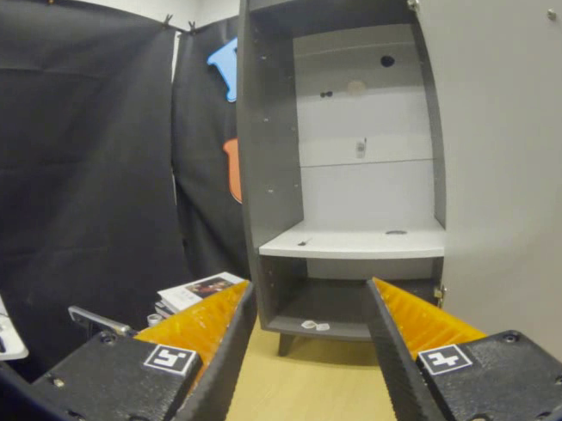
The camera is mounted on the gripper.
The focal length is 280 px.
* **closer to camera (the spot at 443,21 vs the spot at 361,233):** the spot at 443,21
* **camera-to-spot at 348,137 distance:** 27.2 inches
* **the spot at 187,109 depth (from camera):** 44.8 inches
* **which farther the spot at 120,45 or the spot at 385,203:** the spot at 120,45
* **distance from the spot at 348,137 to the spot at 120,45:** 43.1 inches
* **the spot at 445,38 z-depth:** 9.8 inches
